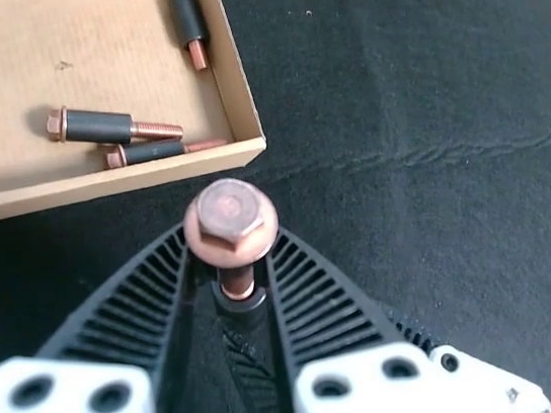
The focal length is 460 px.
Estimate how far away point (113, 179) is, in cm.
24.5
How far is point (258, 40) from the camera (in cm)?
35.9
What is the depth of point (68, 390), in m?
0.069
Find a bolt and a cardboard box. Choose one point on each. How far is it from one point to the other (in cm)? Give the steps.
Bolt: at (232, 219), depth: about 10.2 cm
Cardboard box: at (90, 39), depth: about 30.3 cm
Difference in the image plane: about 14.9 cm
Depth difference = 30.3 - 10.2 = 20.1 cm
Distance = sqrt(difference in the image plane^2 + depth difference^2) = sqrt(14.9^2 + 20.1^2) = 25.0 cm
